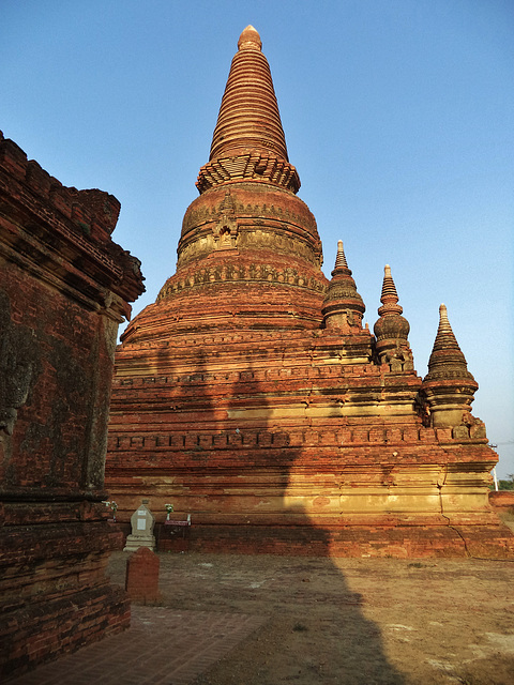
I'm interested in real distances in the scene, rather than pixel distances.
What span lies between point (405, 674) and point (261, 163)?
29.7m

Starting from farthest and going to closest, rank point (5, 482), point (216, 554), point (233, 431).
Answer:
point (233, 431)
point (216, 554)
point (5, 482)

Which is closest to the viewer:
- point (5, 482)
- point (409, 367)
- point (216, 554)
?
point (5, 482)

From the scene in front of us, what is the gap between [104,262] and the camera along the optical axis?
761 centimetres

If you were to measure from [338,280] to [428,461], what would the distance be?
414 inches

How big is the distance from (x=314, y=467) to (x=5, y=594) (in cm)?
1016

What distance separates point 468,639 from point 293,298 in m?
19.1

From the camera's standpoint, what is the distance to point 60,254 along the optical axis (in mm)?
6891

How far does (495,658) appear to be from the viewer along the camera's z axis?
5914 millimetres

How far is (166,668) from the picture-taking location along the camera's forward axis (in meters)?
5.51

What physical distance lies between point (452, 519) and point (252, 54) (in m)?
35.9

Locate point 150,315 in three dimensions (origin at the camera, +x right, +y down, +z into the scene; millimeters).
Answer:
(-5235, -1342, 26344)

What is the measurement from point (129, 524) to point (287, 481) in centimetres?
467

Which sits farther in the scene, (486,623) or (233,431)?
(233,431)

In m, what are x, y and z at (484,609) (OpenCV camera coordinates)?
(3.47, 4.07, 8.17)

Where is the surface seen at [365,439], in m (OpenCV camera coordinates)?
(3.05, 2.72, 15.06)

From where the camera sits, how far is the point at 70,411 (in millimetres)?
6980

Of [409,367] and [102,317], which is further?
[409,367]

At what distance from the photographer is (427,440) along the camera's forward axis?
1485 centimetres

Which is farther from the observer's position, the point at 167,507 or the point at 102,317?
the point at 167,507

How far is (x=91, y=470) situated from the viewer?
720cm

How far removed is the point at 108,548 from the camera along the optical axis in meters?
7.02

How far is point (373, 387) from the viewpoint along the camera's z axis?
17484mm
